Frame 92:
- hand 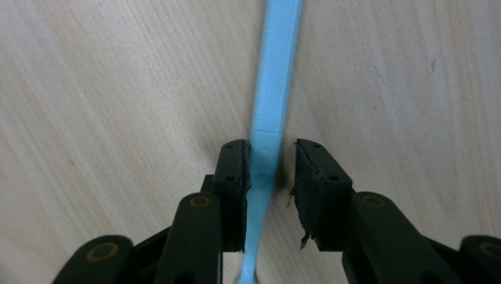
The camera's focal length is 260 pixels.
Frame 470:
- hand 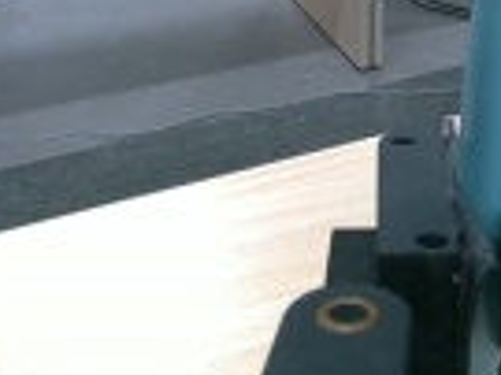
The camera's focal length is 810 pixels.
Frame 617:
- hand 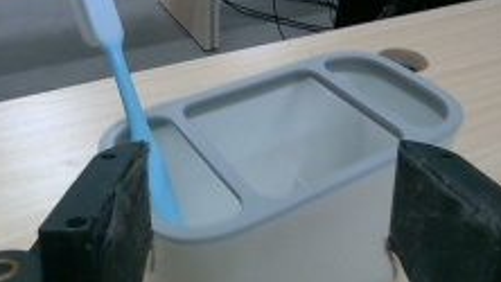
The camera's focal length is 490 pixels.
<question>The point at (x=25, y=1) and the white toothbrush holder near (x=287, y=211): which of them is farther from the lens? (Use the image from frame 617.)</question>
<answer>The point at (x=25, y=1), by depth.</answer>
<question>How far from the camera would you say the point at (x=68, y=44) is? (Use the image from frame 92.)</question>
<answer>Close to 9.8 cm.</answer>
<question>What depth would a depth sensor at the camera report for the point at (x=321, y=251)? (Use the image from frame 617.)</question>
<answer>Estimated at 19.2 cm.</answer>
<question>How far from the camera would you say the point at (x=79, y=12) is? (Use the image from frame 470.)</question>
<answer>The depth is 215.0 cm.</answer>
